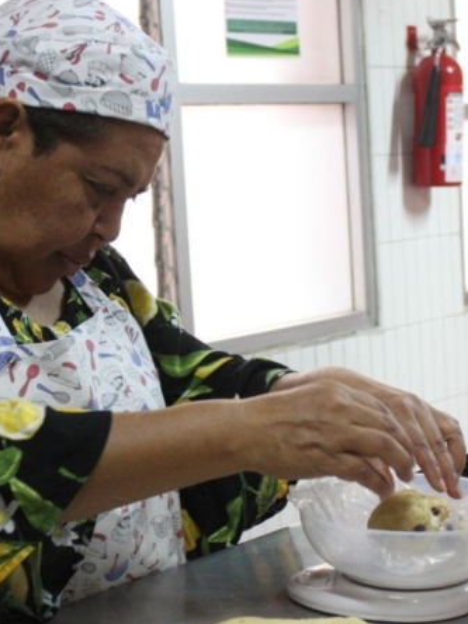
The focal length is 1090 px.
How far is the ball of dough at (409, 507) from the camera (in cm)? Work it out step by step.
Endpoints: (371, 512), (452, 515)
True size ~ 9.4 cm
Apparent size = sqrt((452 - 371)**2 + (515 - 512)**2) = 81 px
Distance = focal length * true size / apparent size = 1090 * 9.4 / 81 = 126.5 cm
